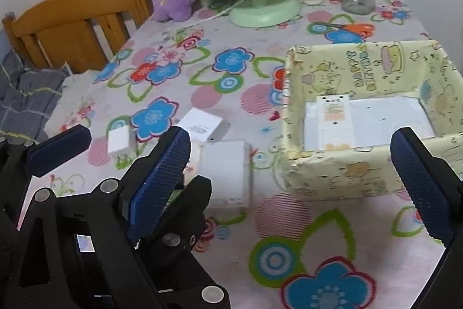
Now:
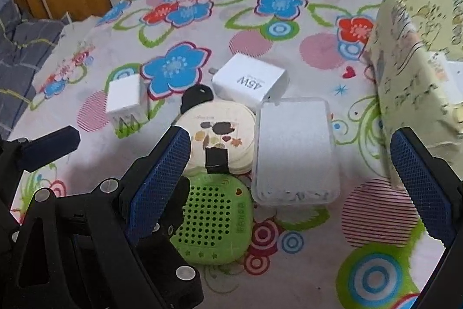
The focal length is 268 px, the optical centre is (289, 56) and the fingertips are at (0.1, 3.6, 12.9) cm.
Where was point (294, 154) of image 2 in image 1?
[221, 178]
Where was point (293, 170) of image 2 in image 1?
[220, 188]
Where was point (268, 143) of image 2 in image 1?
[206, 171]
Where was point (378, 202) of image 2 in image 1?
[281, 208]
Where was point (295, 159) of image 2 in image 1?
[221, 181]
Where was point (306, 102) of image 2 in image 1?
[232, 142]
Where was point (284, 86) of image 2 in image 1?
[225, 130]
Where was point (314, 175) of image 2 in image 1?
[233, 191]
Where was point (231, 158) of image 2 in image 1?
[186, 179]
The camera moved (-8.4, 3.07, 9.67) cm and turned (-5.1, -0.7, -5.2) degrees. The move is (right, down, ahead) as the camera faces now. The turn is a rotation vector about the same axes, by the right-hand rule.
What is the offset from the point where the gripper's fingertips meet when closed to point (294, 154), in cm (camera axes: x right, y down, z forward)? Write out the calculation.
Match in image 1: (221, 178)
Lens distortion: too large to triangulate
Depth ≈ 17.2 cm
Right of the camera ≈ 0.3 cm
Down from the camera ≈ 6.6 cm
Offset = (right, down, depth) - fingertips = (0.3, 6.6, 17.2) - (0.1, 3.6, 12.9) = (0.2, 3.0, 4.3) cm
Would closing now pinch that exact spot? no
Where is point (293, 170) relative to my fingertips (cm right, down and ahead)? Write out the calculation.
Match in image 1: (220, 188)
Lens distortion: too large to triangulate
Depth ≈ 16.3 cm
Right of the camera ≈ 0.3 cm
Down from the camera ≈ 7.4 cm
Offset = (right, down, depth) - fingertips = (0.3, 7.4, 16.3) - (0.1, 3.6, 12.9) = (0.2, 3.8, 3.4) cm
Would closing now pinch that exact spot? no
